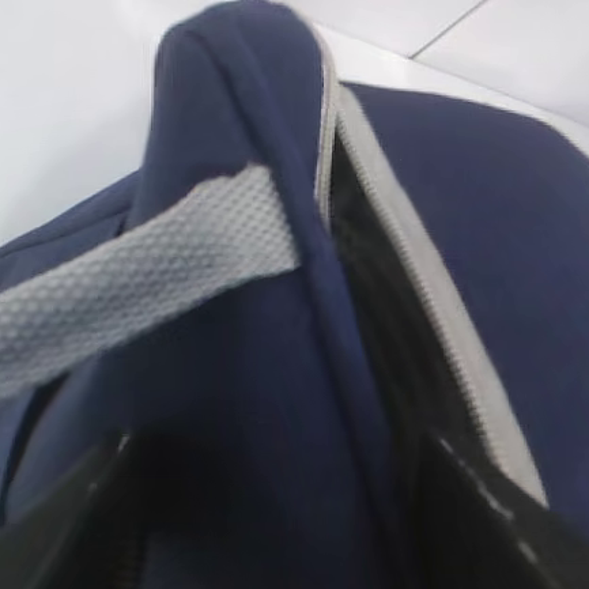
Measured from the fingertips, the bag near column 331, row 386 is 27 millimetres away.
